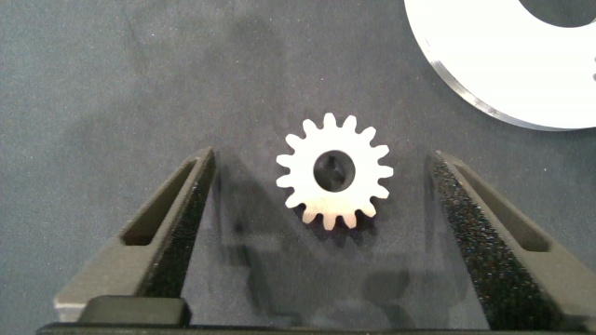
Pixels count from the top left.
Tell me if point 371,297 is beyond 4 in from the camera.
Yes.
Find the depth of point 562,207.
5.4 in.
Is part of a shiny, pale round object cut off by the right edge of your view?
Yes, a shiny, pale round object is only partly in view at the upper right.
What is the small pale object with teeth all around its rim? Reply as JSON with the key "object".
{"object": "gear"}
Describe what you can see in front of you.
A small, pale metallic gear with a hole through its middle lies on a dark grey surface between my two open gripper fingers. Part of a larger, shiny pale disc or ring with a rounded opening is visible at the upper right.
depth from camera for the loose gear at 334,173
5.3 in.
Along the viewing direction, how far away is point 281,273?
5.2 in.
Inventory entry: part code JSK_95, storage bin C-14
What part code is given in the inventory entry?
The part code is JSK_95.
